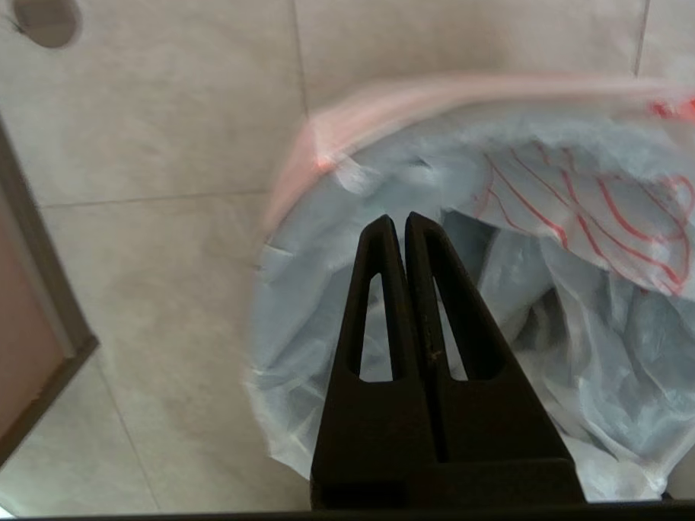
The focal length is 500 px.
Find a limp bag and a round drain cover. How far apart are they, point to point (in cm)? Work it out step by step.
Limp bag: pixel (564, 171), depth ≈ 25.1 cm
Round drain cover: pixel (43, 4), depth ≈ 44.1 cm
Gap in the image plane ≈ 42.9 cm
Depth gap = 44.1 - 25.1 = 19.0 cm
Total distance = √(gap in the image plane² + depth gap²) = √(42.9² + 19.0²) = 46.9 cm
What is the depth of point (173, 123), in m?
0.485
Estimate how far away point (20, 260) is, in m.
0.516
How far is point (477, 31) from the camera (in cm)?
43.4
